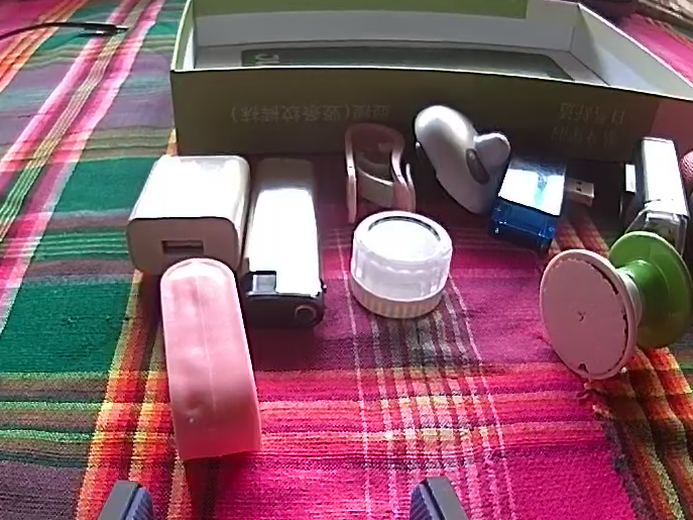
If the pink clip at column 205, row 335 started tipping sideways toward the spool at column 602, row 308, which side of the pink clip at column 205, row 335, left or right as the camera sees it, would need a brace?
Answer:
right
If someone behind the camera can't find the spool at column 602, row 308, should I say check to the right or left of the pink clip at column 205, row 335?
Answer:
right
